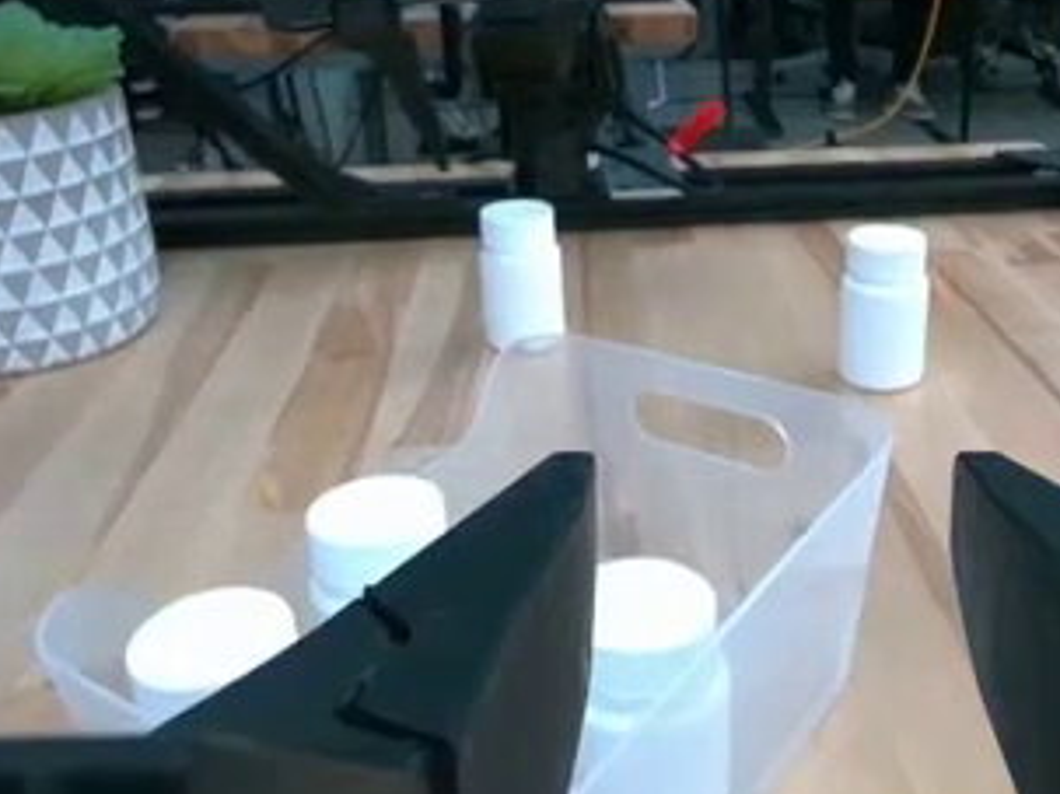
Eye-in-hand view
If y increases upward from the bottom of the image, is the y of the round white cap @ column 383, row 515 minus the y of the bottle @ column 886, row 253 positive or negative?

Negative

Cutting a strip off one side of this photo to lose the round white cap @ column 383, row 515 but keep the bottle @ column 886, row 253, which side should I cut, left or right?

Left

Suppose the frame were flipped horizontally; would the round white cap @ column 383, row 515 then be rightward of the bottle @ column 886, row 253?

Yes

